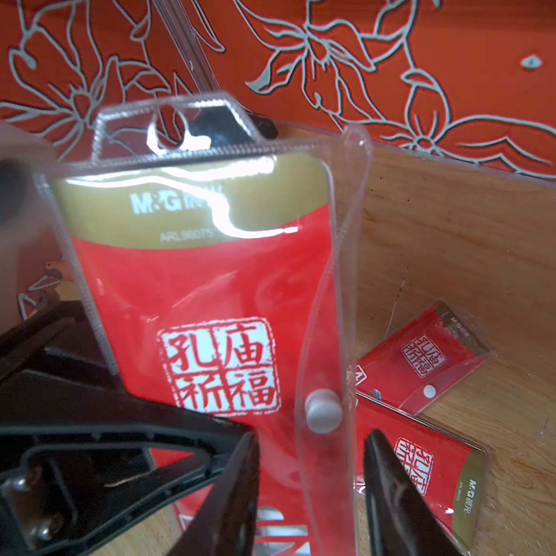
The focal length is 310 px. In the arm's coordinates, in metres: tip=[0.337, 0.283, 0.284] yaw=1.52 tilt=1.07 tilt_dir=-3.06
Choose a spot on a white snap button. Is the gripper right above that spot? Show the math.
White snap button: pixel (324, 408)
Where the gripper would land: (327, 455)
Error right in the picture ~ 0.002 m
Error up in the picture ~ 0.011 m
Picture right, in the arm's axes = (cos(yaw), sin(yaw)) = (cos(1.52), sin(1.52)) = (0.051, 0.999)
Picture up, in the arm's axes = (-sin(yaw), cos(yaw)) = (-0.999, 0.051)
Move = error right * picture right + error up * picture up = 0.002 * (0.051, 0.999) + 0.011 * (-0.999, 0.051) = (-0.011, 0.003) m
New position = tip + move = (0.337, 0.283) + (-0.011, 0.003) = (0.326, 0.286) m
Length of the move = sqrt((-0.011)**2 + 0.003**2) = 0.011 m
Lined up (within 0.02 m)? 0.011 < 0.02, so yes
